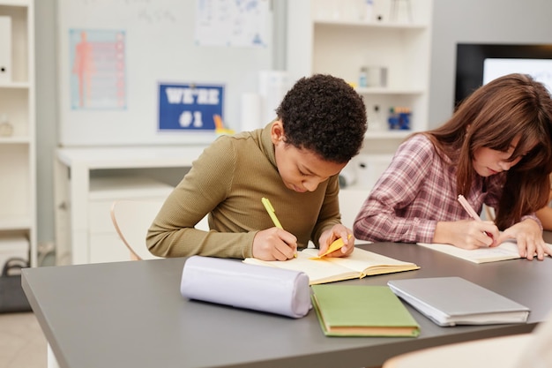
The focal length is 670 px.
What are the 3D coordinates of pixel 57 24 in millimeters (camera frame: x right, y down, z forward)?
(-996, -728, 3064)

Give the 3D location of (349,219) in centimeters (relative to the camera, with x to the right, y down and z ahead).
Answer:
(22, 10, 200)

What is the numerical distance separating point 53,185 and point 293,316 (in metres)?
2.46

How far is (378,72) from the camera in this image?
3572 mm

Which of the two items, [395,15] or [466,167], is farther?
[395,15]

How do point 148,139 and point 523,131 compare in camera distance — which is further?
point 148,139

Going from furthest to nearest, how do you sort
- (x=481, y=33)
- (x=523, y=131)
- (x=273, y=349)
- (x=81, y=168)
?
(x=481, y=33)
(x=81, y=168)
(x=523, y=131)
(x=273, y=349)

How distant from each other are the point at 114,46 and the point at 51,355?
2312 mm

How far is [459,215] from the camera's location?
71.9 inches

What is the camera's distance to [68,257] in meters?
3.05

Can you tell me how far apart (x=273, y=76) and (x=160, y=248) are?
6.61 feet

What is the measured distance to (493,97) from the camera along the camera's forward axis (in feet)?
5.55

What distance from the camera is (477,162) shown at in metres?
1.75

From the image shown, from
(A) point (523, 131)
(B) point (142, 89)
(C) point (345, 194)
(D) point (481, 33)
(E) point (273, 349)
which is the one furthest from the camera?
(D) point (481, 33)

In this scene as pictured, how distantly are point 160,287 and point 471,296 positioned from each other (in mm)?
509

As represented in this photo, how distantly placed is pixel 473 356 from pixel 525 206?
1.20m

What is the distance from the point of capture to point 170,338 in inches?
34.9

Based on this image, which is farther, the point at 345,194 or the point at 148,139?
the point at 148,139

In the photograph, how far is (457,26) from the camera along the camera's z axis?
390 cm

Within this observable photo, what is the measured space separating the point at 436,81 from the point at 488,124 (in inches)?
91.2

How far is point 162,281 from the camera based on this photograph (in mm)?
1165

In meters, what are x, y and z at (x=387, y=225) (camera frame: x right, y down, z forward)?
(0.27, 0.10, 1.62)

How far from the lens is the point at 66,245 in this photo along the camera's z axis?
3109mm
